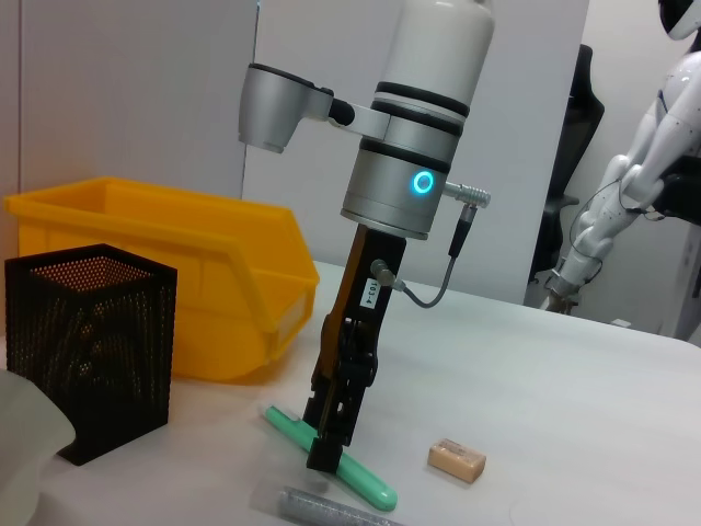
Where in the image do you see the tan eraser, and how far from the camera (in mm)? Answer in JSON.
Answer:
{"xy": [456, 460], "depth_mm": 434}

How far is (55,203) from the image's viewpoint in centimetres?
54.8

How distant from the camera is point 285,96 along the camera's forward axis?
34.8 centimetres

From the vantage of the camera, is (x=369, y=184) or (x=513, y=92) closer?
(x=369, y=184)

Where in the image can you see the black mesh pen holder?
(94, 339)

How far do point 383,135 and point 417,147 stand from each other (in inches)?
0.80

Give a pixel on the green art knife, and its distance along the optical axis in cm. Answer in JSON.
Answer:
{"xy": [367, 483], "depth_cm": 40.2}

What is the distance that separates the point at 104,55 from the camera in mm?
600

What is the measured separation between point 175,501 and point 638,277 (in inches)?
94.63

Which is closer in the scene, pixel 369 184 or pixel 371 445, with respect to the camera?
pixel 369 184

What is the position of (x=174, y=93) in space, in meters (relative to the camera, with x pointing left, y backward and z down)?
(0.181, -0.721, -0.185)

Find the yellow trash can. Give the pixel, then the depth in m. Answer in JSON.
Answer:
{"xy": [219, 296], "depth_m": 0.489}

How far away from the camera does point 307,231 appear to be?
91.7cm

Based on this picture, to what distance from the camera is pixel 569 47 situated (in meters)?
0.783

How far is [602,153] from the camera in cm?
253.5

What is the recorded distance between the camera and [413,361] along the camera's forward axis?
2.013 feet

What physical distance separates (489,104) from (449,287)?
239mm

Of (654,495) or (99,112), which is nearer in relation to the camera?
(654,495)

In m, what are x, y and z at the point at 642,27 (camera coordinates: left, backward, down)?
(-1.063, -2.395, -0.846)

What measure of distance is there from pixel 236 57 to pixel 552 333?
1.648ft

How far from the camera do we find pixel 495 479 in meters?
0.443
